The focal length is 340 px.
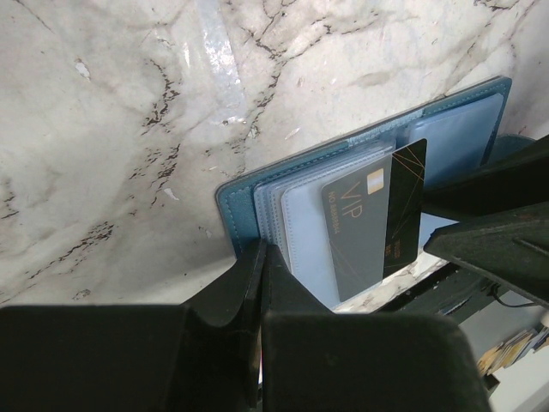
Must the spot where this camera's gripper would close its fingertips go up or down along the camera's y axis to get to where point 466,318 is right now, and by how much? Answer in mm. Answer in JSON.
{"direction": "down", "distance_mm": 107}

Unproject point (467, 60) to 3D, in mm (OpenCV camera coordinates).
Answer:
(87, -68, 151)

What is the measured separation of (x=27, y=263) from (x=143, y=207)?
0.040m

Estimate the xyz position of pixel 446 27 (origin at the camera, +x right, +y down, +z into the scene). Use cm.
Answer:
(6.9, -7.4, 13.4)

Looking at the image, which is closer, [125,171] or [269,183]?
[125,171]

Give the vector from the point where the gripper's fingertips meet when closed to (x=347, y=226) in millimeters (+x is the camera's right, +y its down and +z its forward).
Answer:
(39, -11, 7)

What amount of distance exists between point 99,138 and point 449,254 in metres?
0.152

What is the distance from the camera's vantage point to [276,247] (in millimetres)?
134

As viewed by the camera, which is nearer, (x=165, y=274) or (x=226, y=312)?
(x=226, y=312)

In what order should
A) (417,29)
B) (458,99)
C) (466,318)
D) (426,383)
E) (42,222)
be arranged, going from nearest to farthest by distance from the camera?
(426,383) → (42,222) → (417,29) → (458,99) → (466,318)

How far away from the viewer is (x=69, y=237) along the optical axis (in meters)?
0.109

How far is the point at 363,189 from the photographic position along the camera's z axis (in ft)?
0.485

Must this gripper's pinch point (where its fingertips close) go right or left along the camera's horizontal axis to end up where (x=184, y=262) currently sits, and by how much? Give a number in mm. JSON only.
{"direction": "left", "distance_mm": 32}

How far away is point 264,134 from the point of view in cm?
12.2

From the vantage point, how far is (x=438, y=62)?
0.143 m

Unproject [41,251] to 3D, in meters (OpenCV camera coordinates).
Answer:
(-0.076, 0.013, 0.107)

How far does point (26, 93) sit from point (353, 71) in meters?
0.103

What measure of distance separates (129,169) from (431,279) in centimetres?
26.7

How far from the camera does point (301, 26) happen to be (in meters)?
0.106

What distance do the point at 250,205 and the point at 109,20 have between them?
7.5 cm

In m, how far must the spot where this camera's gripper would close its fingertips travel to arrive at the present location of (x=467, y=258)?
0.097

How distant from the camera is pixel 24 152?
0.294ft

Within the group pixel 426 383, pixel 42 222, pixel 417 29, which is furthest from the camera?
pixel 417 29

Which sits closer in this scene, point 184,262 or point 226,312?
point 226,312

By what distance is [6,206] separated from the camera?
3.74 inches

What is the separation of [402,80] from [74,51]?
0.389 feet

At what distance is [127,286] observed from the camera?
13.1 centimetres
